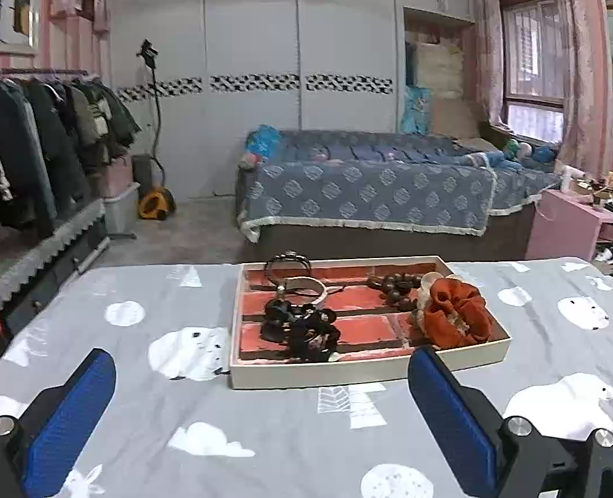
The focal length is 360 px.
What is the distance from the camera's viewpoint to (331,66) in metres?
3.266

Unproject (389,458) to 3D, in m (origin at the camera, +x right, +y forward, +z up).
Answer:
(0.080, 0.275, -0.185)

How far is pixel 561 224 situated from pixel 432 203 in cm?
81.5

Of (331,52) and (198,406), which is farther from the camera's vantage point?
(331,52)

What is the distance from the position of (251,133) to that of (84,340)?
3043mm

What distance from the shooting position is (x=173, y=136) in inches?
131.36

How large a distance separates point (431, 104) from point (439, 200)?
229.2 centimetres

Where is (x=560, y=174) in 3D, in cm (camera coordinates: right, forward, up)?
(167.3, 185.8, 47.5)

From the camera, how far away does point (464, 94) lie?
3538mm

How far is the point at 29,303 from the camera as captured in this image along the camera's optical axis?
1.401 meters

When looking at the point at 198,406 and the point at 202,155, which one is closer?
the point at 198,406

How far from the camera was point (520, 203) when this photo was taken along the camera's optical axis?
1.818m

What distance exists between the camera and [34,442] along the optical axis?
5.2 cm

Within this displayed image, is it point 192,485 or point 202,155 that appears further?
point 202,155

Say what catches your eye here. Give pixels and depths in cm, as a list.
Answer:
- tray (367, 371): 35.8 cm
- orange scrunchie (454, 310): 39.4 cm
- desk (260, 462): 27.0 cm

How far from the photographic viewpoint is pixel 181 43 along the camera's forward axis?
9.768ft

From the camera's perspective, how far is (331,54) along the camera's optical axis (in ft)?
10.544

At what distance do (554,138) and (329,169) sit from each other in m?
2.449
